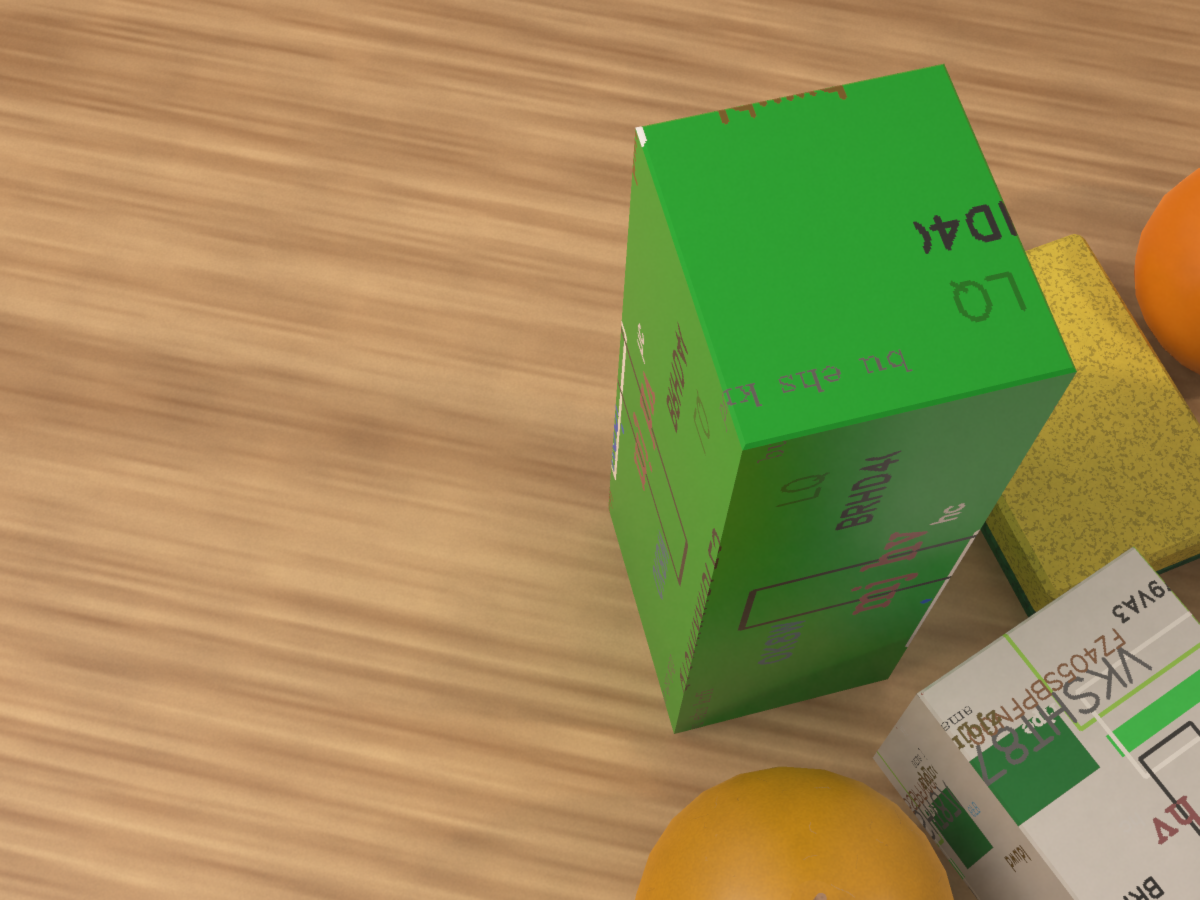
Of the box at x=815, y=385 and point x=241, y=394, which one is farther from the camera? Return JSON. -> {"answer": "point x=241, y=394"}
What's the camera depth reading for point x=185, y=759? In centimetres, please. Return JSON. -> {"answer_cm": 48.5}
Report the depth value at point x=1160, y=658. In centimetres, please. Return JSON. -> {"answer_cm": 43.4}
